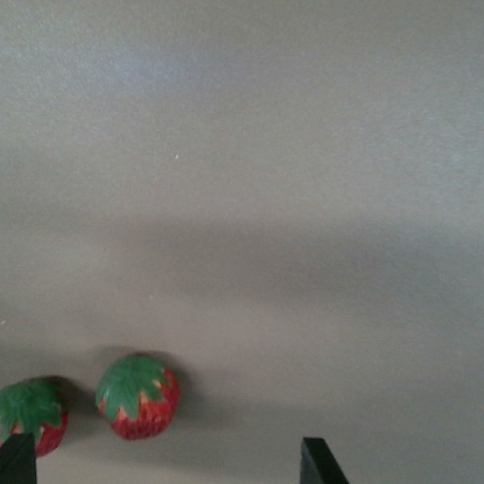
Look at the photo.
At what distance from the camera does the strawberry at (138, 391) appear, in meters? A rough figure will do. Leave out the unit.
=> 0.17
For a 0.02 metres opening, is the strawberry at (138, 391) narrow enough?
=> No
